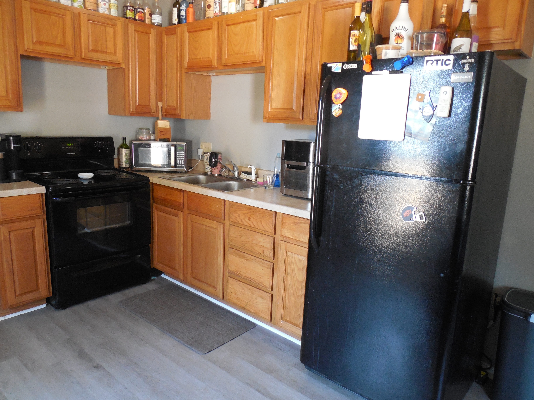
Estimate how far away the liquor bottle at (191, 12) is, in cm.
323.8
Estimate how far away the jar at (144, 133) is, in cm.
355.6
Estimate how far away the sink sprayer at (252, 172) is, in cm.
313.0
